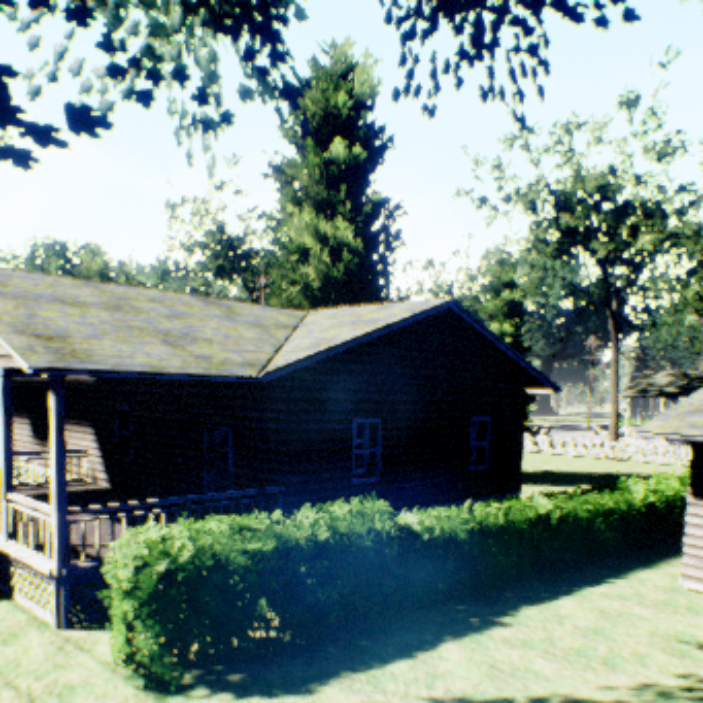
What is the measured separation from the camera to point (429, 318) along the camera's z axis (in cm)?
1816

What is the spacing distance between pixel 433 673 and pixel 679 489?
12.9m

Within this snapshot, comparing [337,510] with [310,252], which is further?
[310,252]

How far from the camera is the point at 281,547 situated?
1025 centimetres

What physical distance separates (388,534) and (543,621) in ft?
11.1

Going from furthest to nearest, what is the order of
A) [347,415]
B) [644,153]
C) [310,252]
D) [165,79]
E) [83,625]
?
[644,153] → [310,252] → [347,415] → [83,625] → [165,79]

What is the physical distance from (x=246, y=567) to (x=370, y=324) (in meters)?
8.25

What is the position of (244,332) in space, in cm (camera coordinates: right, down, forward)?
(-262, -35, 1640)

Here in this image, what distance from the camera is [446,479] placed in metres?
18.6

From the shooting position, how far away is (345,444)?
15758 mm

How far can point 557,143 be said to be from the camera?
43407mm

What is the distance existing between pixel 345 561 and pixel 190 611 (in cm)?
279

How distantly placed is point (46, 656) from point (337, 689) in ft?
15.3

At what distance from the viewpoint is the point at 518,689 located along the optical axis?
8954 millimetres

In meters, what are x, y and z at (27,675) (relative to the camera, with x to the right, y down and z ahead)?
(-4.74, 4.73, 9.01)

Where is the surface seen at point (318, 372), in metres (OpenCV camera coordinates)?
(-0.76, 0.56, 15.21)

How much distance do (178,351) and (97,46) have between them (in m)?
6.56

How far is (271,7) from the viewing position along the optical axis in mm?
8701

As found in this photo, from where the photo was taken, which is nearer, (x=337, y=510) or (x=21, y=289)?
(x=337, y=510)

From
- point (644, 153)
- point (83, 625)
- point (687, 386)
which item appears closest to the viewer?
point (83, 625)

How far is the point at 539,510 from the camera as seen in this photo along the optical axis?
14.8 meters

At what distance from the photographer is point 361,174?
107 feet
